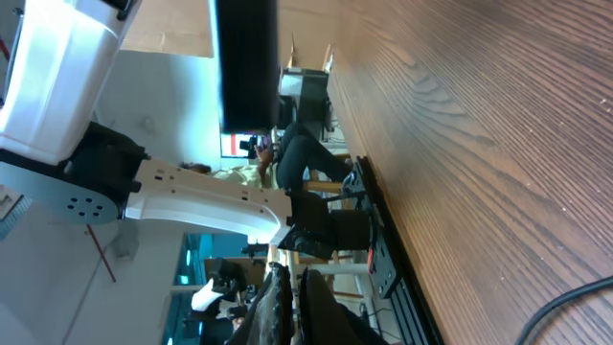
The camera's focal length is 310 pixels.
Prompt: distance from camera to the spot at <136, 230>? (in cm) Digits only.
Response: 419.1

Prompt: Depth estimate for the spot at <481, 297>, please. (in cm) Digits only.
Response: 28.6

Prompt: What's the distance from my viewpoint to the spot at <153, 75>? (in cm) Digits only.
Response: 364.6

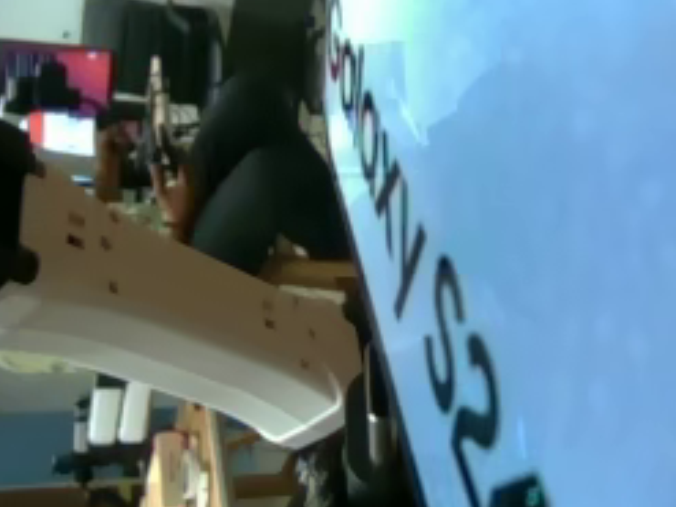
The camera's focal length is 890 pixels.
Prompt: distance from camera to the spot at <198, 322>? (in cm) Digits only.
Response: 37.6

Prompt: Depth estimate for the spot at <206, 467>, please. (in cm) Digits only.
Response: 171.1

Prompt: What's the distance from my viewpoint to the spot at <231, 36>? (in cm) Digits only.
Response: 346.4

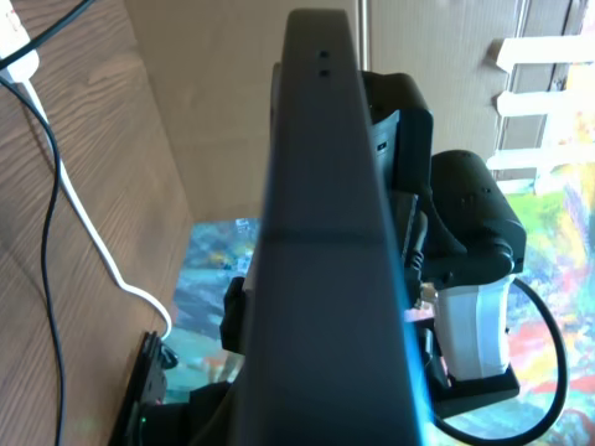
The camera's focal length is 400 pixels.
Prompt: distance from camera to the spot at <109, 232>? (in cm) Digits only.
Response: 56.6

Prompt: Depth estimate for the spot at <520, 413>, please. (in cm) Digits only.
Response: 165.9

Prompt: What's the distance from my viewpoint to the spot at <107, 58>? (in cm) Digits only.
Response: 62.5

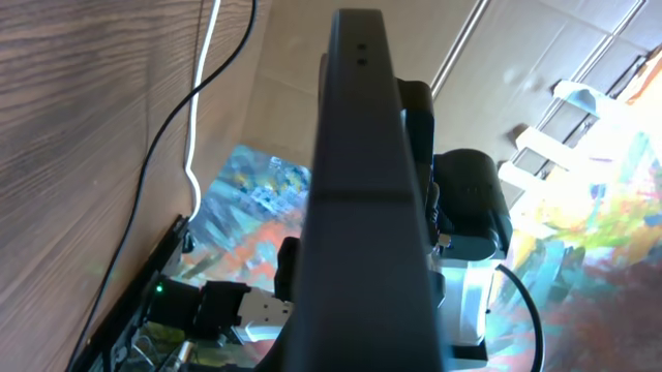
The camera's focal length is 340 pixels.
Prompt: distance from camera to the spot at <598, 280>? (in cm) Digits only.
Response: 119.5

Prompt: Depth estimate for the spot at <286, 156>, please. (in cm) Digits only.
Response: 98.2

Prompt: What's the distance from my viewpoint to the spot at <258, 161>? (in cm) Digits only.
Response: 100.7

